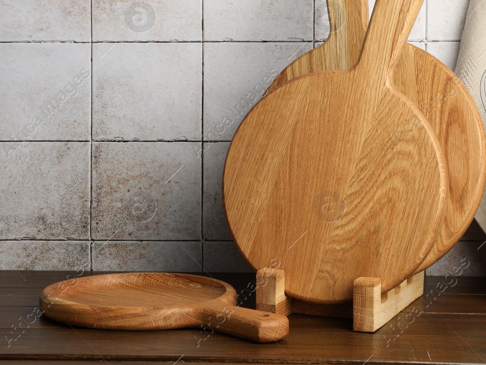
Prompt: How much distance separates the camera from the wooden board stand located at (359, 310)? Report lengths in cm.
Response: Approx. 80.2 cm

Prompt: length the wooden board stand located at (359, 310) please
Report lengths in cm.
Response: Approx. 16.8 cm

